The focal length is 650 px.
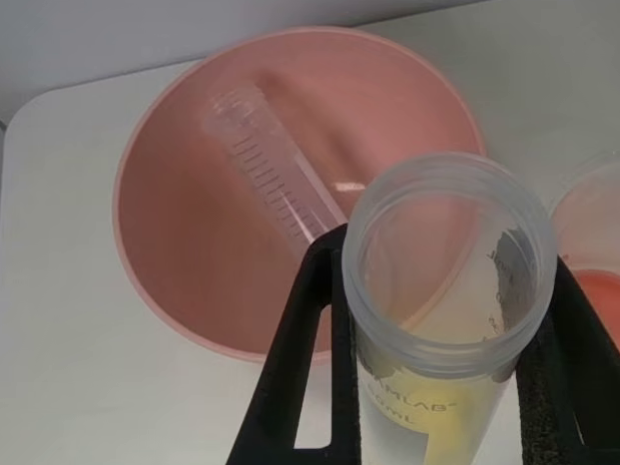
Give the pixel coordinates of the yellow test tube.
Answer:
[440, 317]

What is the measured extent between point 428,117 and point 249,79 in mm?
84

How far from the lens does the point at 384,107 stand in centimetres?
30.3

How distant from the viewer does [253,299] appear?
308 mm

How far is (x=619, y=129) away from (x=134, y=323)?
26.6cm

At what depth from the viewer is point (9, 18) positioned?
1.148ft

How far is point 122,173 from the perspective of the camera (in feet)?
0.898

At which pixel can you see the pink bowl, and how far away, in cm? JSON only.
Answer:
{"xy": [179, 218], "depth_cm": 30.0}

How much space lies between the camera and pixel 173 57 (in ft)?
1.285

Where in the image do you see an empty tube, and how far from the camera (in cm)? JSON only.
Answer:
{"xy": [270, 166], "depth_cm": 29.8}

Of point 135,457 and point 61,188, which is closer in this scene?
point 135,457

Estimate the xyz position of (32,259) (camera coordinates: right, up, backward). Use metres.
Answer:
(-0.146, -0.015, -0.357)

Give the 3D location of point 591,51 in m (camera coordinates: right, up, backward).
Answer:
(0.155, 0.099, -0.347)

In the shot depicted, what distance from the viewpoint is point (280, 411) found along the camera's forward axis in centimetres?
8.6

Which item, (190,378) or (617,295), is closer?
(617,295)

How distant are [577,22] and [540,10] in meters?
0.022

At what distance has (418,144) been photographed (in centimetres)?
29.9

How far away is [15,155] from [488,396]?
0.351 metres

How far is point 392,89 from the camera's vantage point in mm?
292

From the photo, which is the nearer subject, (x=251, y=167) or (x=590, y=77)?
(x=251, y=167)
